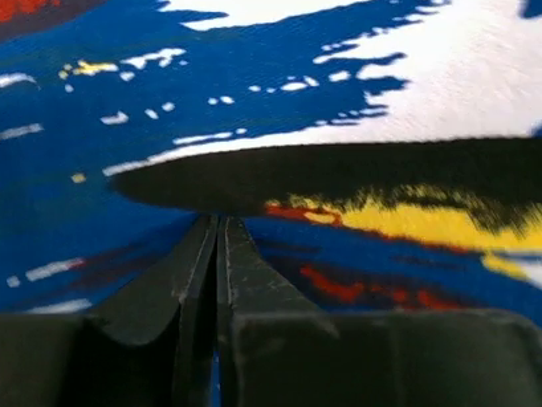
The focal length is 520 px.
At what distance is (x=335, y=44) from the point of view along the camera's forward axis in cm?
12.0

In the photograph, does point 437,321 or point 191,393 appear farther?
point 191,393

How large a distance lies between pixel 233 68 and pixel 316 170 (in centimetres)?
3.1

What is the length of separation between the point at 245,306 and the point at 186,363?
14 mm

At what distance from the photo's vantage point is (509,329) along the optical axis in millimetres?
35

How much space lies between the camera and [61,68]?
0.113m

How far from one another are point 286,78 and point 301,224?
0.035 meters

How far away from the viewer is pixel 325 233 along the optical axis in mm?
129

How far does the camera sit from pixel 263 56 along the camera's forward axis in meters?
0.119

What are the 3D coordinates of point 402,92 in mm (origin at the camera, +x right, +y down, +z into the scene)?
(31, -26, 123)

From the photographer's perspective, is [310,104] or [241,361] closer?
[241,361]

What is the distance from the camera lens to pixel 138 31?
0.373ft

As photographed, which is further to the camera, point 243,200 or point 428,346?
point 243,200

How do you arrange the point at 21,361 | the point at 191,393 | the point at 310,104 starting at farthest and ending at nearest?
the point at 310,104 → the point at 191,393 → the point at 21,361

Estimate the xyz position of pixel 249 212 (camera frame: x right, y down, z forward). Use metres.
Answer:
(-0.005, 0.002, 0.128)

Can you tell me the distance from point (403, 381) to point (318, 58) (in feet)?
0.322

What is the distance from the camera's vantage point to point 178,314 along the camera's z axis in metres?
0.079

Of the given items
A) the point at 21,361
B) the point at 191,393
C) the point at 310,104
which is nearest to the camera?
the point at 21,361

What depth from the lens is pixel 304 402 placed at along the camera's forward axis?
0.104 feet

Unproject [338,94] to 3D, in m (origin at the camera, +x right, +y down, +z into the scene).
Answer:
(0.016, -0.026, 0.122)

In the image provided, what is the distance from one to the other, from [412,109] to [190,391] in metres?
0.079

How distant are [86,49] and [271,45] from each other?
42 mm

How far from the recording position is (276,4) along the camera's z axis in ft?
0.383
